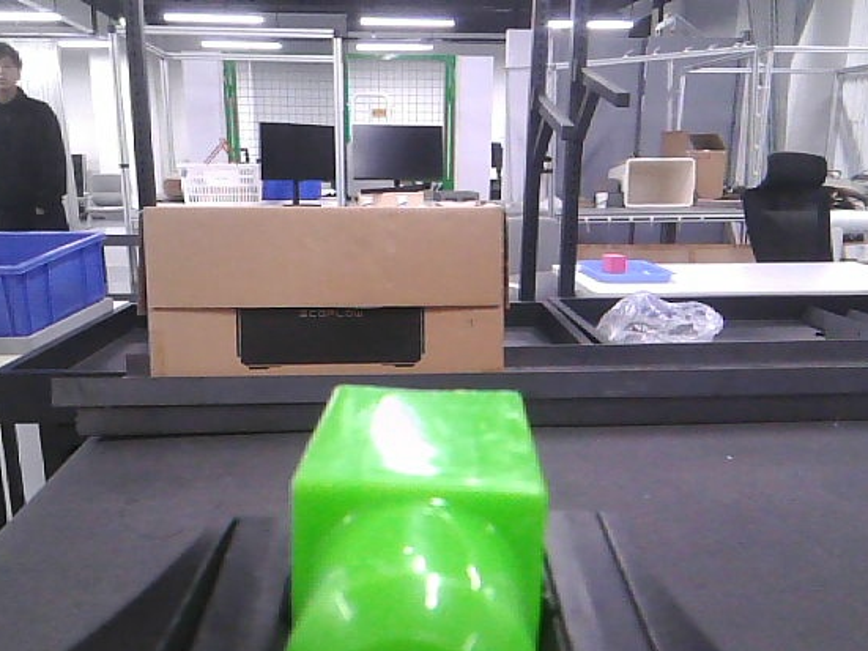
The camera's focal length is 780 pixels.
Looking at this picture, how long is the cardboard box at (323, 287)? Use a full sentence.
Measured end to end, the cardboard box at (323, 287) is approximately 44.9cm.
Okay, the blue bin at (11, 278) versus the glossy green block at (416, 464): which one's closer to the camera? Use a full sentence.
Of the two, the blue bin at (11, 278) and the glossy green block at (416, 464), the one nearest the camera is the glossy green block.
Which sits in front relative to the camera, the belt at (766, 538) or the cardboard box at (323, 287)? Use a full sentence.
The belt at (766, 538) and the cardboard box at (323, 287) differ in depth, and the closer of them is the belt.
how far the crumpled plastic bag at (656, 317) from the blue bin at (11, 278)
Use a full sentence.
The real-world distance between the crumpled plastic bag at (656, 317) and the blue bin at (11, 278) is approximately 134.4cm.
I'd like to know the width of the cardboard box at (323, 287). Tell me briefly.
The cardboard box at (323, 287) is roughly 21.3cm across.
